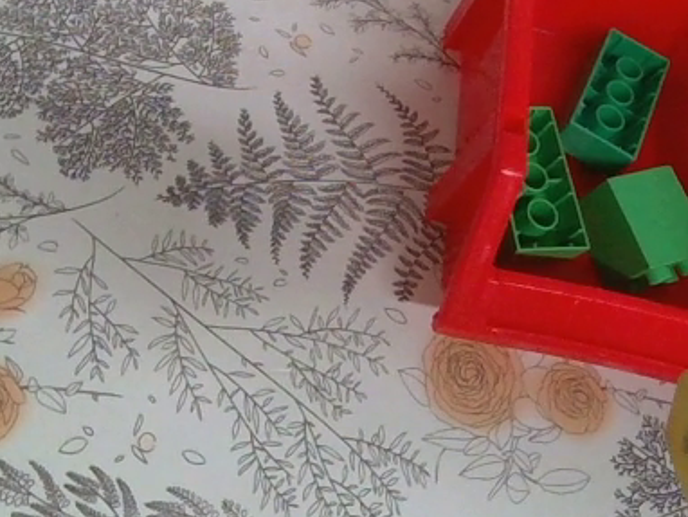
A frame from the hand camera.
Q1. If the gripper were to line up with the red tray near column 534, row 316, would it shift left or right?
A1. right

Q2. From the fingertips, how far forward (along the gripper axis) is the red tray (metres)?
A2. 0.124

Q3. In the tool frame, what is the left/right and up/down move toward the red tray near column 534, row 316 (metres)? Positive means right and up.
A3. (0.077, -0.084)

